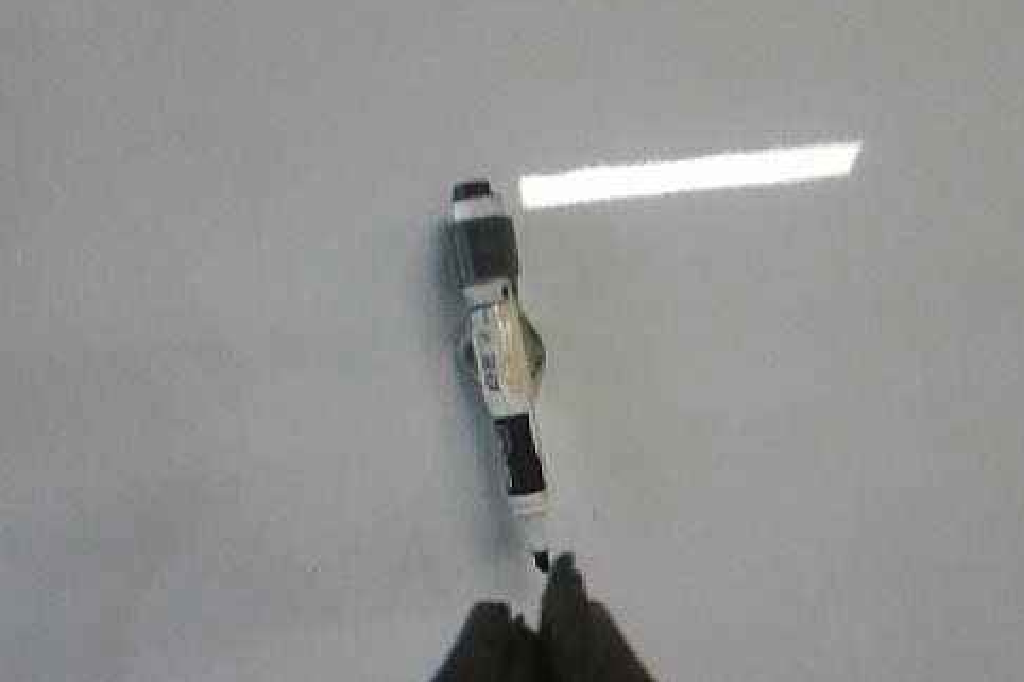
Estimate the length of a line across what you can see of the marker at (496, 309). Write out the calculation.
True size ~ 12.3 cm
Endpoints: (482, 182), (523, 534)
Size in the image = sqrt((523 - 482)**2 + (534 - 182)**2) = 354 px
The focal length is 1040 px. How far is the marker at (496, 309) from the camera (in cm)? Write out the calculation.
Distance = focal length * true size / size in the image = 1040 * 12.3 / 354 = 36.1 cm
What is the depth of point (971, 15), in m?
0.371
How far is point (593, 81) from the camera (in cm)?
36.6
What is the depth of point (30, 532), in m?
0.375
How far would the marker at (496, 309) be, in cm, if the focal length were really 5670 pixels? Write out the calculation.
Distance = focal length * true size / size in the image = 5670 * 12.3 / 354 = 197.0 cm
